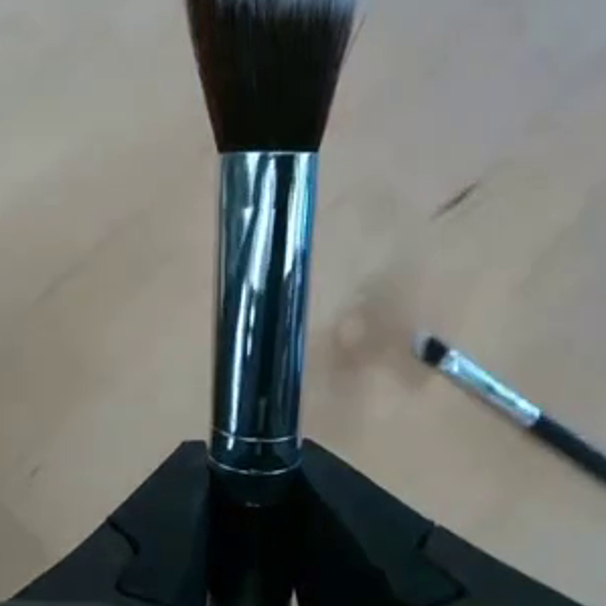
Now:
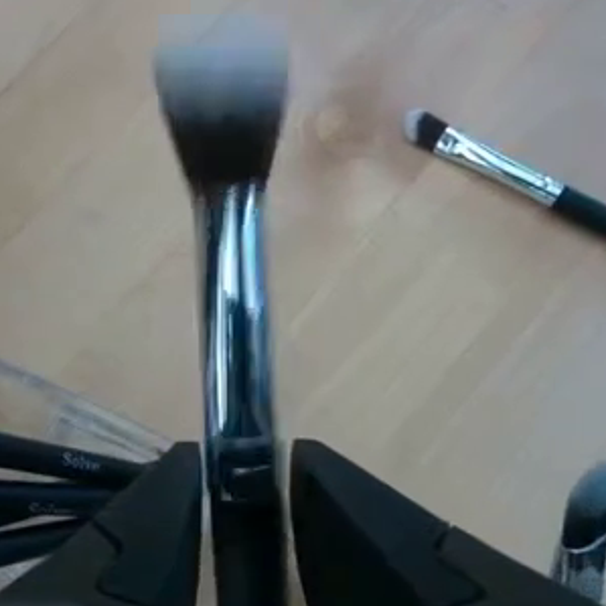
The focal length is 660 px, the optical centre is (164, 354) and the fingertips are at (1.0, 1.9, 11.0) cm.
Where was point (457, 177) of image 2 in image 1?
[455, 392]
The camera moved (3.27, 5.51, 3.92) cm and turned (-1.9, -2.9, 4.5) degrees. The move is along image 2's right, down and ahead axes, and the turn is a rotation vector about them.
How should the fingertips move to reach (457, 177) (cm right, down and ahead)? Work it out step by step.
Match in image 1: (455, 392)
Lens distortion: small
Without the rotation = (455, 392) rotated by (1.9, 2.9, -4.5) degrees = (497, 346)
Parallax in y = 346 - 177 = 169 px
Pixels from centre = 346 - 354 = -8 px
Depth = (focal length * move down - pixels from centre * move ahead) / parallax = (660 * 5.51 - (-8) * 3.92) / 169 = (3636.6 - (-31.36)) / 169 = 3667.96 / 169 = 21.7 cm
Right of the camera = (x - centre x) * depth / focal length = (457 - 164) * 21.7 / 660 = 9.6 cm
Down from the camera = (y - centre y) * depth / focal length = (177 - 354) * 21.7 / 660 = -5.8 cm
Offset = (right, down, depth) - fingertips = (9.6, -5.8, 21.7) - (1.0, 1.9, 11.0) = (8.6, -7.7, 10.7) cm
Between the fingers? no
